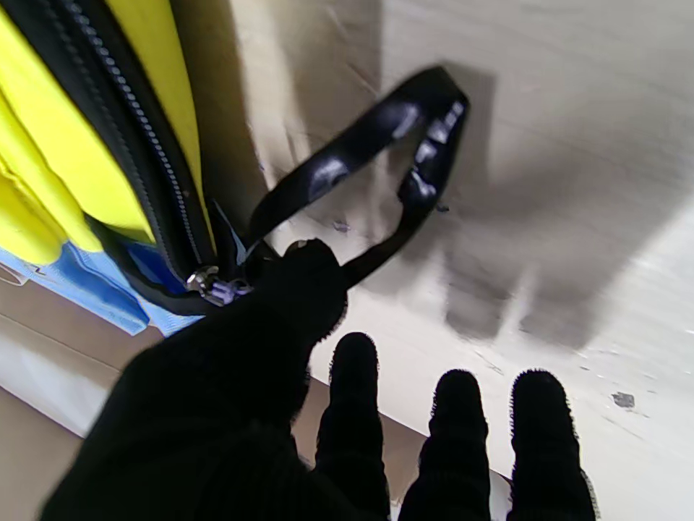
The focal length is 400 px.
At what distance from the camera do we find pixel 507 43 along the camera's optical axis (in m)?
0.07

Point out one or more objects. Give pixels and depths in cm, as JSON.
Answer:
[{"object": "metal slider", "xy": [210, 284], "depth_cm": 12.5}]

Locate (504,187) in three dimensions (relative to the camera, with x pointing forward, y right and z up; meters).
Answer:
(0.097, 0.039, 0.018)

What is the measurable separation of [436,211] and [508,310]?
52 millimetres

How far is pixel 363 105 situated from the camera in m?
0.10

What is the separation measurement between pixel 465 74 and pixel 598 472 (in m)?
0.28

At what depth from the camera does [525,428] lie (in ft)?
0.35

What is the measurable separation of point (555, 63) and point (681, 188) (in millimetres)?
36

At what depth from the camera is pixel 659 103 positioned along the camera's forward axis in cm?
6.5

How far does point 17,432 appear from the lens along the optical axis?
1.596 feet

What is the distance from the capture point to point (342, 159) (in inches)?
4.01

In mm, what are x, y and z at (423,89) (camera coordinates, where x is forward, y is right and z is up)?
(83, 16, 36)

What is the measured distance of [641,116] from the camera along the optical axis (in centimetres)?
6.8

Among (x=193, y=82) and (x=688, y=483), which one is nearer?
(x=193, y=82)

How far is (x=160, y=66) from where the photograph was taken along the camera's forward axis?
0.308ft

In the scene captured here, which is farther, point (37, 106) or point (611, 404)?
point (611, 404)

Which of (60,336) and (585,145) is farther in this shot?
(60,336)

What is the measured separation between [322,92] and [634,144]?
0.229 ft
